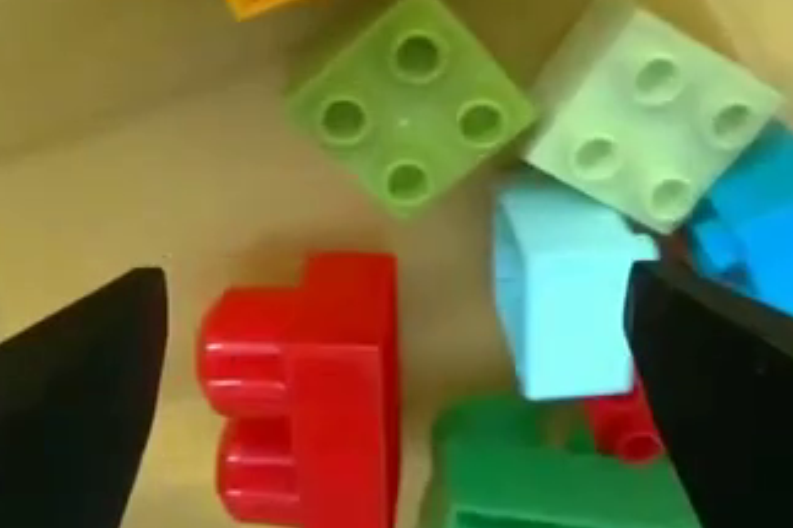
(1) Suppose I mirror this picture across its vertical axis. Would the small green block at column 551, row 519 then appear on the right or left?
Solution: left
(2) If someone pokes the left side of the red block at column 300, row 367 from the camera's perspective, does it slide farther or closer with respect to the small green block at column 551, row 519?
Solution: closer
